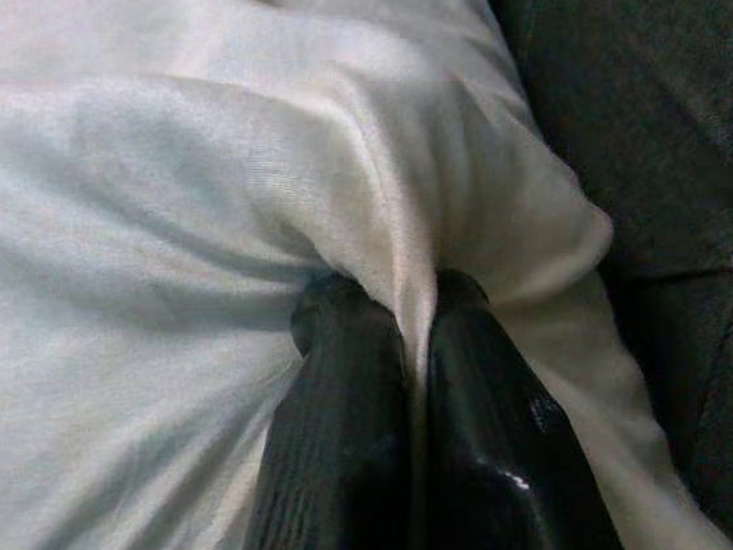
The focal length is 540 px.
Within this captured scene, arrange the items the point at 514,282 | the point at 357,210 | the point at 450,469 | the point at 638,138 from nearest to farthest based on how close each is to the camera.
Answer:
the point at 450,469, the point at 357,210, the point at 514,282, the point at 638,138

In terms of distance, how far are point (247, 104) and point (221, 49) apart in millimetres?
47

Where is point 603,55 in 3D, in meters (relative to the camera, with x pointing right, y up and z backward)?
(0.090, 0.083, -0.205)

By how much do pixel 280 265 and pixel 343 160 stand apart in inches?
0.81

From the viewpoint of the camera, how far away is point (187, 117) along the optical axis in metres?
0.088

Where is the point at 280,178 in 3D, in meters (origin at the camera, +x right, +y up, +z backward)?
(-0.014, 0.015, -0.086)

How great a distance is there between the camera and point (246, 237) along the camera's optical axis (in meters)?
0.094

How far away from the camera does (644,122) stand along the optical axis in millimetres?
179

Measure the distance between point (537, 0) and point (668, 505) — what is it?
0.237 m

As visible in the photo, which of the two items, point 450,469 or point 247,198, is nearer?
point 450,469

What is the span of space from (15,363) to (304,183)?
6.6 cm

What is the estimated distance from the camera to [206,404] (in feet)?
0.312

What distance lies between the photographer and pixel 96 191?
0.325ft

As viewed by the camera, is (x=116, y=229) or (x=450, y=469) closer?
(x=450, y=469)

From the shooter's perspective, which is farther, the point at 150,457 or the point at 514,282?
the point at 514,282

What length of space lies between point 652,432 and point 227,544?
0.116 m

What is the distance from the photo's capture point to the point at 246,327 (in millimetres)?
99

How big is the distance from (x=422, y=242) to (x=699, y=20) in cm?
13.7

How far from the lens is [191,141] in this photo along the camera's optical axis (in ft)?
0.294

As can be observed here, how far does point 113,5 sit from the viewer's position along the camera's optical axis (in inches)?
5.95

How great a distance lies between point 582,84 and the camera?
0.718 ft

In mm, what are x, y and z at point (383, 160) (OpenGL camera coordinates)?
(3, 18, -85)

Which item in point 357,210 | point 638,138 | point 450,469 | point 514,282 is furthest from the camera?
point 638,138
